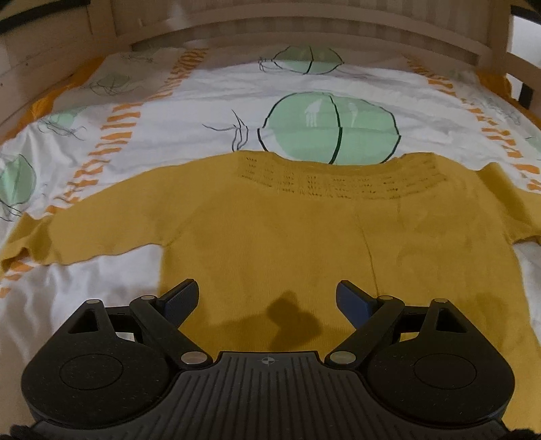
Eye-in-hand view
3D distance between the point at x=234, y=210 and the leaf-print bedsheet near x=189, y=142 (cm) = 20.0
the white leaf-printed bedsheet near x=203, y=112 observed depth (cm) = 44.8
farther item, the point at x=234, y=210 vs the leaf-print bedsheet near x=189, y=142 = leaf-print bedsheet near x=189, y=142
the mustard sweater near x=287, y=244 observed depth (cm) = 24.2
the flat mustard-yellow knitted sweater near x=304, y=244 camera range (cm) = 24.1
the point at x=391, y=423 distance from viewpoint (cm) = 3.6
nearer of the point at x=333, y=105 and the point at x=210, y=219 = point at x=210, y=219
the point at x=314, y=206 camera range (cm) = 27.4
